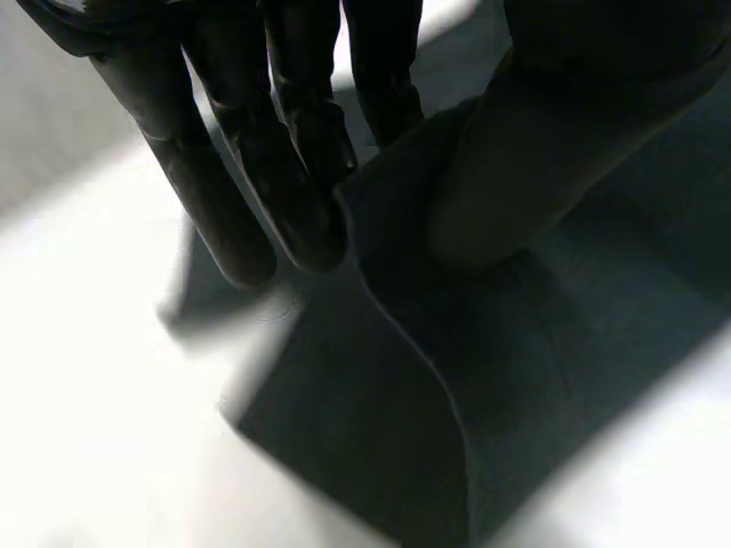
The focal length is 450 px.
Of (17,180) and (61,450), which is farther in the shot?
(17,180)

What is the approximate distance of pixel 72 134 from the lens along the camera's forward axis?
0.604 meters

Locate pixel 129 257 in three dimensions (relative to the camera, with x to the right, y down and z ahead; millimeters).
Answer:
(-213, -18, 401)

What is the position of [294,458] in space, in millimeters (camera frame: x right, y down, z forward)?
(-31, 78, 192)

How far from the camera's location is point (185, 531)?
0.617ft

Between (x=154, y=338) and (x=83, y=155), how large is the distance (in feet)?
1.523

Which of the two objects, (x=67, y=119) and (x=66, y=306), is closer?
(x=66, y=306)

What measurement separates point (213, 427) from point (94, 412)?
9.8 cm

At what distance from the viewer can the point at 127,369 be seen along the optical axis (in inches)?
11.15

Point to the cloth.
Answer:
(480, 344)

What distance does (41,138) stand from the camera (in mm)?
588

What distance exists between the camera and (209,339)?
10.60 inches

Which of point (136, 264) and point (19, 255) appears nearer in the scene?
point (136, 264)

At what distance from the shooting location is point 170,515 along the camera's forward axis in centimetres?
19.5

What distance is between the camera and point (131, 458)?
228 mm

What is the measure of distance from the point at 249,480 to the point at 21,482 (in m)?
0.154

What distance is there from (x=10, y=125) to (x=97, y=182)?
0.113 metres

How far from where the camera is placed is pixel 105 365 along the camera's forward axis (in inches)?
11.61
